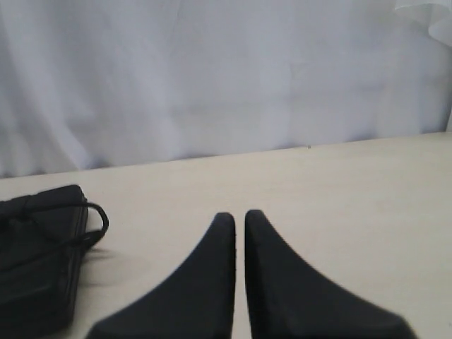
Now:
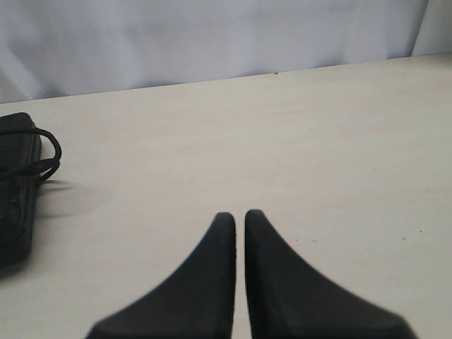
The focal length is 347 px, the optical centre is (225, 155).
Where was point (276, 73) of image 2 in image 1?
[309, 146]
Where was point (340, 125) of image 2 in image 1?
[376, 200]
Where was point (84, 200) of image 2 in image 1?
[124, 270]
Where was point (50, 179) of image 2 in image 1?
[94, 247]
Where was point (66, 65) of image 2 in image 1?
[115, 139]
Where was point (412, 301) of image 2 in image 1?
out of view
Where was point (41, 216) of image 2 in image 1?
[84, 284]
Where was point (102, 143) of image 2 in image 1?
[143, 213]
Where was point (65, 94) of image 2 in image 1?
[112, 165]
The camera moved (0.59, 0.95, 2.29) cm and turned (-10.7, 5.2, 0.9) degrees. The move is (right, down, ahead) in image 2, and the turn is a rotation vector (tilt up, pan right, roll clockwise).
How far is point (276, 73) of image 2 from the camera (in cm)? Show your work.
In image 1: (309, 146)
Lens distortion: small
Corrected for the turn = (309, 146) rotated by (10.7, -5.2, -0.9) degrees = (277, 80)
Shift in y = 80 − 73 = 7 px, too small to triangulate
Depth ≈ 71.9 cm
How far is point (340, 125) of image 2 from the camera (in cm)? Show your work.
In image 1: (376, 200)
Lens distortion: small
Corrected for the turn = (376, 200) rotated by (10.7, -5.2, -0.9) degrees = (339, 132)
Shift in y = 132 − 125 = 7 px, too small to triangulate
Depth ≈ 52.5 cm
